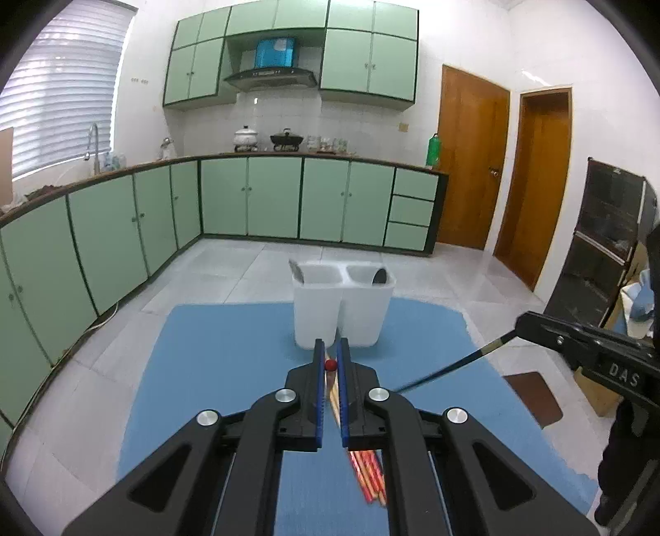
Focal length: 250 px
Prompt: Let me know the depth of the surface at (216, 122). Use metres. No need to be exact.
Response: 2.06 metres

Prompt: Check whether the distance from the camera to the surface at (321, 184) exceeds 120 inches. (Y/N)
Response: N

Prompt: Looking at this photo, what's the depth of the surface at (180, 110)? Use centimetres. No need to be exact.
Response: 188 centimetres

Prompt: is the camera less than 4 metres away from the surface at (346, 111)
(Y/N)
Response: Y

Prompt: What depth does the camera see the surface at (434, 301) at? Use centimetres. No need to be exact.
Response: 152 centimetres

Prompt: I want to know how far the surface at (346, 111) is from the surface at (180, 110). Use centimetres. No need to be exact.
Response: 176 centimetres

